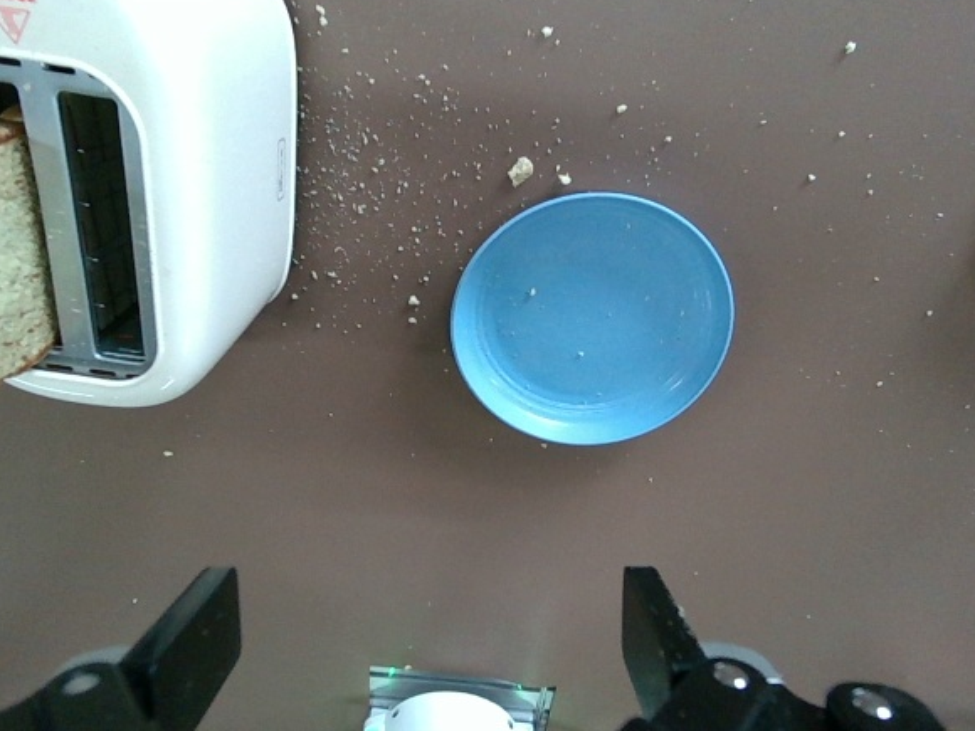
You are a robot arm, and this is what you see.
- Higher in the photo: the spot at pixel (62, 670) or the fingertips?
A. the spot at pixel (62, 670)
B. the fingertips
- B
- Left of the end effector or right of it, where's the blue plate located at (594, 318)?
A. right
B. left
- A
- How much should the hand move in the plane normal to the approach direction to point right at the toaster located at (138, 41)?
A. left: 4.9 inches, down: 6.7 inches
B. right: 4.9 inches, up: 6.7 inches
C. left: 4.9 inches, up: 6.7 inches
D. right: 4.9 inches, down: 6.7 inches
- C
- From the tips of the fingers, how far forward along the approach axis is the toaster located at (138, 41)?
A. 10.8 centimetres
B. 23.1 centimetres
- A
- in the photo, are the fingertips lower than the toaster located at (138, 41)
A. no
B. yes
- B
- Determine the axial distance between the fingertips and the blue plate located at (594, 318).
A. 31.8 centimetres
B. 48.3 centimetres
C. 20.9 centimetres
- A
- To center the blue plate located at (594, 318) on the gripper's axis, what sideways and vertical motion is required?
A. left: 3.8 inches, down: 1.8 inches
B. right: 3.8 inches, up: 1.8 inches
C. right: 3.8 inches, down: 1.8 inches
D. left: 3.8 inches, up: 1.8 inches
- B
